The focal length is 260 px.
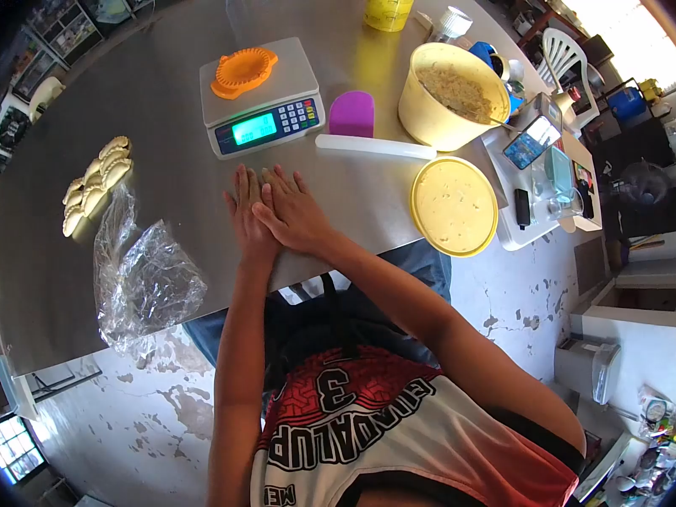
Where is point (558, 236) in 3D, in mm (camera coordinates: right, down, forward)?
(1667, -145, 1431)

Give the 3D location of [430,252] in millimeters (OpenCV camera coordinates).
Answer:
(188, -2, 506)

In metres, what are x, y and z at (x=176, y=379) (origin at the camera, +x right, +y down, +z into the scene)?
(-0.951, 0.724, 1.164)

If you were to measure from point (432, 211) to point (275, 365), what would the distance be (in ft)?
1.35

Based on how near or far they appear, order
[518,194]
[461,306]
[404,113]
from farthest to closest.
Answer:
[461,306] → [518,194] → [404,113]

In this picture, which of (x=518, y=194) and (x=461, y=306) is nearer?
(x=518, y=194)

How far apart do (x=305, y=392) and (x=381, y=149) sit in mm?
432

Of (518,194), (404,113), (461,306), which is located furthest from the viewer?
(461,306)

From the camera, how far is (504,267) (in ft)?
4.41

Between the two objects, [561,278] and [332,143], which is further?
[561,278]

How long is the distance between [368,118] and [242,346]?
456mm

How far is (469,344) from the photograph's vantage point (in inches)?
12.29

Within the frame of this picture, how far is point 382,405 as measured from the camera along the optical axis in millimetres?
315

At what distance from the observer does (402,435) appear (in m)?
0.21

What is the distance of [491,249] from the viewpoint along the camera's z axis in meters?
1.35

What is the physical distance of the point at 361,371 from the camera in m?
0.39

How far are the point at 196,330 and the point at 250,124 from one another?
0.43 meters

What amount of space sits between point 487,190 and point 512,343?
1385 mm

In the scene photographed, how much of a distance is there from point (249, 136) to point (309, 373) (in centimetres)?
43.8

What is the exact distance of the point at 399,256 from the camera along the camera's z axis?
52.1 centimetres

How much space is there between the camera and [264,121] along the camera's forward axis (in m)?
0.42

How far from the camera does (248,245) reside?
377mm
